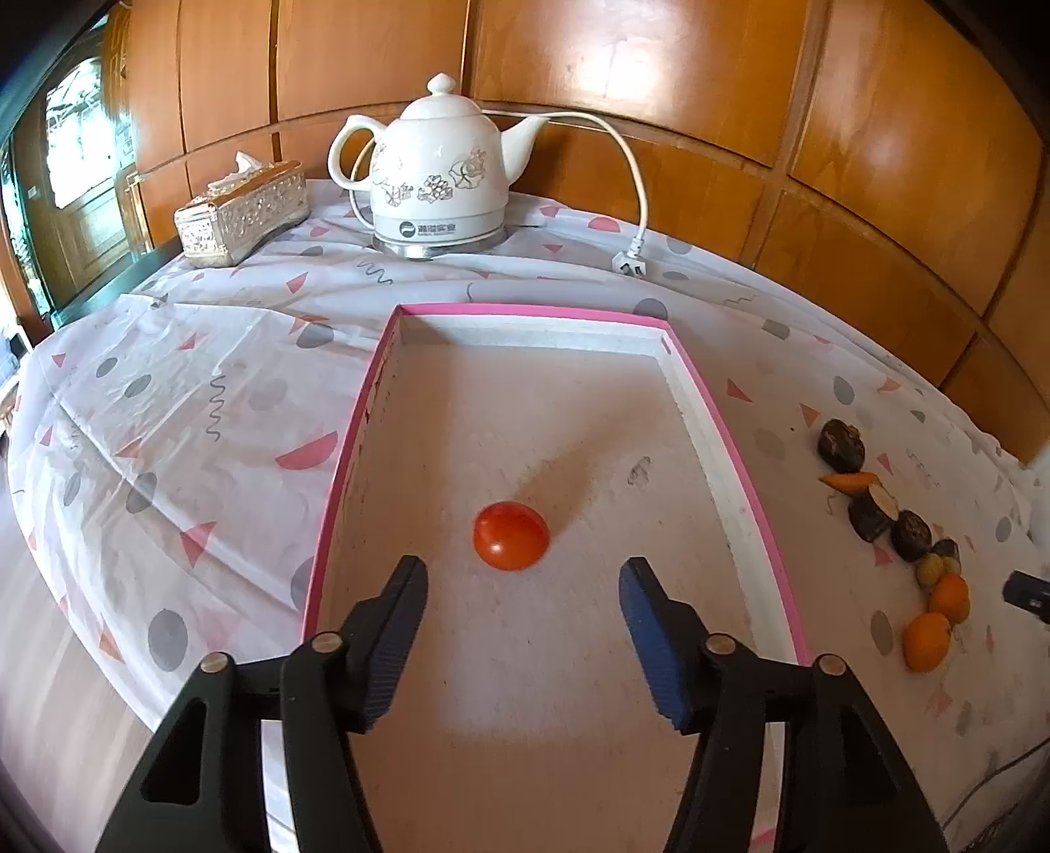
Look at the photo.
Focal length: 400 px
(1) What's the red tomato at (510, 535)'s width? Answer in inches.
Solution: 1.3 in
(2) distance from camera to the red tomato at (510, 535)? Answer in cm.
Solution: 15.5 cm
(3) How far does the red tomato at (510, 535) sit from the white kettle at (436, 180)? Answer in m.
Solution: 0.332 m
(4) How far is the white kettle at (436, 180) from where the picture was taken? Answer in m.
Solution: 0.303 m
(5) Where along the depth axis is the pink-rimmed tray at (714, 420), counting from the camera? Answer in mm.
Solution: 205 mm
